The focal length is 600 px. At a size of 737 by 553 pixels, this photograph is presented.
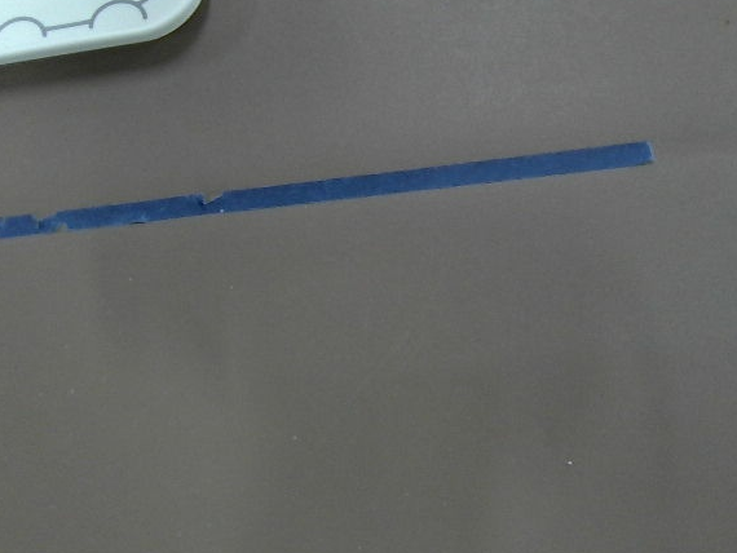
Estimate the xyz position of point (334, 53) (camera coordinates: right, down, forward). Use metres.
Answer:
(-0.015, -0.100, 0.268)

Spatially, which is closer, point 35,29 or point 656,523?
point 656,523

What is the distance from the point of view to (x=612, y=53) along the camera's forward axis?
0.255 m

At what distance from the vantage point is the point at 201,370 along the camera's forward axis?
0.264m

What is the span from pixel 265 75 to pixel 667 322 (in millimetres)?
204

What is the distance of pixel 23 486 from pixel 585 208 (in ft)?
0.905

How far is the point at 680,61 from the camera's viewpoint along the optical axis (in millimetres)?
252

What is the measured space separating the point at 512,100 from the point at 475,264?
0.241 ft

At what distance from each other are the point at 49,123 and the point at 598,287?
259 mm

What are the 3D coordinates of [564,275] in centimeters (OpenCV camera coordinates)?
(8.2, 0.0, 25.1)

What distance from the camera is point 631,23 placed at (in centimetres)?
25.5

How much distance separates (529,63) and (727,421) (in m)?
0.169

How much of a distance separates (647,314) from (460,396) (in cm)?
8.4

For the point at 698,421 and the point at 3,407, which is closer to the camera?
the point at 698,421

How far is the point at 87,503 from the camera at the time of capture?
26.6 cm

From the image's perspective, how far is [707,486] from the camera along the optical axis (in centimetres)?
24.0

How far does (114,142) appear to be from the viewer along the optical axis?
27.5cm

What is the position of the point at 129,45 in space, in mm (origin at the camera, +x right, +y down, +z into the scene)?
(-111, -108, 278)

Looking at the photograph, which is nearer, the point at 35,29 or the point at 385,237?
the point at 385,237

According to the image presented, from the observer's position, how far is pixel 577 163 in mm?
253

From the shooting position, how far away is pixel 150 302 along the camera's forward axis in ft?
0.882
